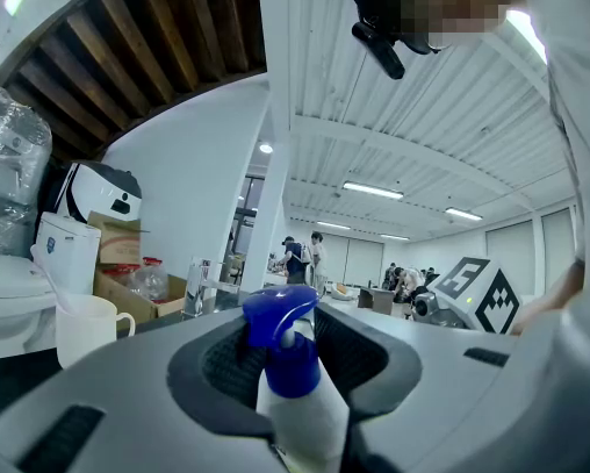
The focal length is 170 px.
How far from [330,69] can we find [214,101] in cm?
121.4

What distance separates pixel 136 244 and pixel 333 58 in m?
2.226

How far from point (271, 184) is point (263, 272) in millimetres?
1097

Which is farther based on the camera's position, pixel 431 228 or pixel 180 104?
pixel 431 228

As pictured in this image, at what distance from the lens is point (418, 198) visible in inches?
138.32

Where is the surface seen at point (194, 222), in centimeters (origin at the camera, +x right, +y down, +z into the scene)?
(-74.8, -9.4, 119.2)

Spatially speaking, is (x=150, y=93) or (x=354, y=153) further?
(x=354, y=153)

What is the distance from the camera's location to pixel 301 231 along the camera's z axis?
486.2 cm

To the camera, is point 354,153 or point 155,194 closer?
point 155,194

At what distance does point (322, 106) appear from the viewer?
1793 mm

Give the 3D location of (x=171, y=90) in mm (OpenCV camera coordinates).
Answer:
(-1175, -1362, 1107)

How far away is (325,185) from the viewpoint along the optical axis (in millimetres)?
3831

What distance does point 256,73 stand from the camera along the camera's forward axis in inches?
49.40

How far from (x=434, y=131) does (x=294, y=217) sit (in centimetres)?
360.3

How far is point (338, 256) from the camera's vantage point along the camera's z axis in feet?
15.850

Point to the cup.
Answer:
(86, 330)

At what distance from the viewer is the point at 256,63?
1229mm

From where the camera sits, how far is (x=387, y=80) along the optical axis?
126.0 centimetres
